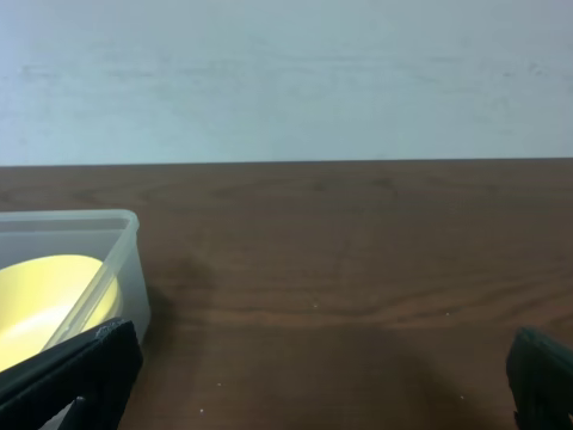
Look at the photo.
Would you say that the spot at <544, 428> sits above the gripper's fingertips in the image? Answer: No.
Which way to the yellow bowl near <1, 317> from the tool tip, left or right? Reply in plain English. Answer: In the photo, the yellow bowl near <1, 317> is found to the left of the gripper.
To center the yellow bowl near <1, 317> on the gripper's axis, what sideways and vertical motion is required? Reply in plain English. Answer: In the gripper's frame, pointing the fingers straight at the yellow bowl near <1, 317> calls for a shift of 0.238 metres left and 0.119 metres down.
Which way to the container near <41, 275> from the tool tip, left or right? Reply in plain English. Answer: In the photo, the container near <41, 275> is found to the left of the gripper.
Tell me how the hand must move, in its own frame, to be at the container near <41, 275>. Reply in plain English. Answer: The fingertips will meet the container near <41, 275> after a gripper-frame move of 0.213 metres left, 0.094 metres down and 0.175 metres forward.
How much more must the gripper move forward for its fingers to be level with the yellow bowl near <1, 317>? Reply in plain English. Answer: Projected onto the approach axis, the distance from the fingertips to the yellow bowl near <1, 317> comes to 0.156 metres.
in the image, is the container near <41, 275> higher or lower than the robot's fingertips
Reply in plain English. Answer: In the image, the container near <41, 275> appears higher than the robot's fingertips.
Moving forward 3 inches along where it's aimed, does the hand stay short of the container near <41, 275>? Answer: yes
